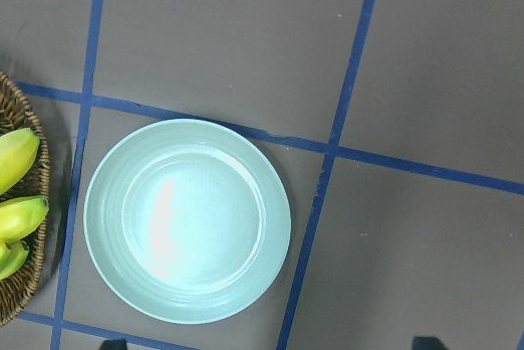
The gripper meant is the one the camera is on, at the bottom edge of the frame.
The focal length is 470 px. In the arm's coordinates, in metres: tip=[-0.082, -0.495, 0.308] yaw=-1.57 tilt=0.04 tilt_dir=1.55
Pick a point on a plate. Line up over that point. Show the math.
Plate: pixel (188, 220)
Going straight down, the gripper lands at: (265, 211)
Gap right in the picture: about -0.076 m
Gap up in the picture: about -0.009 m
Picture right, in the arm's axes = (cos(yaw), sin(yaw)) = (cos(-1.57), sin(-1.57)) = (0.001, -1.000)
Picture up, in the arm's axes = (-sin(yaw), cos(yaw)) = (1.000, 0.001)
Move = gap right * picture right + gap up * picture up = -0.076 * (0.001, -1.000) + (-0.009) * (1.000, 0.001) = (-0.009, 0.076) m
Target = tip + move = (-0.082, -0.495) + (-0.009, 0.076) = (-0.091, -0.419) m
Length of the move = sqrt((-0.009)^2 + 0.076^2) = 0.077 m
Lined up to begin with (within 0.02 m)? 0.077 >= 0.02, so no
